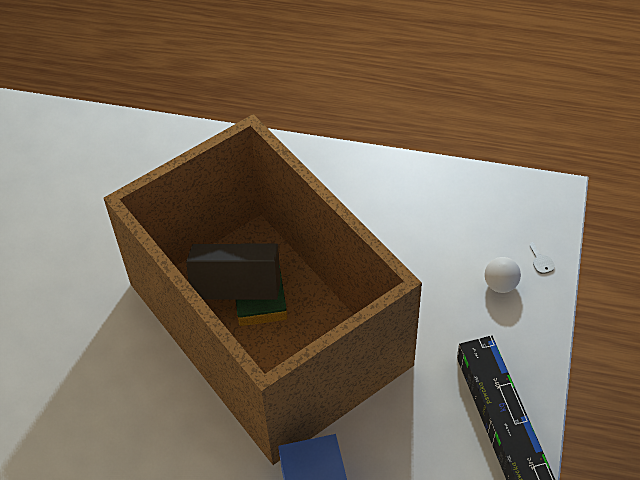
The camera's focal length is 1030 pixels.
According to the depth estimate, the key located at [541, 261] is 125.8 cm from the camera.
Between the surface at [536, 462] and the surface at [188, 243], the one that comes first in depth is the surface at [536, 462].
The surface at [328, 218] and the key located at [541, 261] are 29.7 cm apart.
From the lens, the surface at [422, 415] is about 114.3 cm away.
